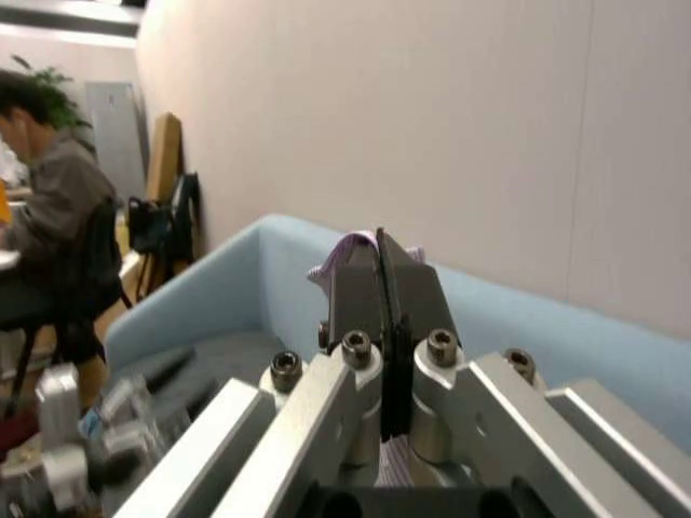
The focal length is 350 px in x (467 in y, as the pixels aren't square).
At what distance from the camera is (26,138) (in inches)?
58.91

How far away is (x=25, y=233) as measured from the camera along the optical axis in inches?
55.55

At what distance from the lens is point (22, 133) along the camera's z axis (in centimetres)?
148.6

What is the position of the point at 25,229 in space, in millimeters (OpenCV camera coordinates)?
(-1287, -94, 1411)

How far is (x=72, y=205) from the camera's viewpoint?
4.960 feet

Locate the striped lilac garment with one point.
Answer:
[342, 251]

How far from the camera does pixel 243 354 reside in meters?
1.318

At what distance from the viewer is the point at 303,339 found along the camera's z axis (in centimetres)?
127.9

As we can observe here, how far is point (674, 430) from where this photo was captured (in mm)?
464

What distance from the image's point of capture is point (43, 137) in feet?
5.036

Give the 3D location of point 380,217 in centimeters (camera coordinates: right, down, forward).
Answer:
(11.3, -9.5, 103.1)
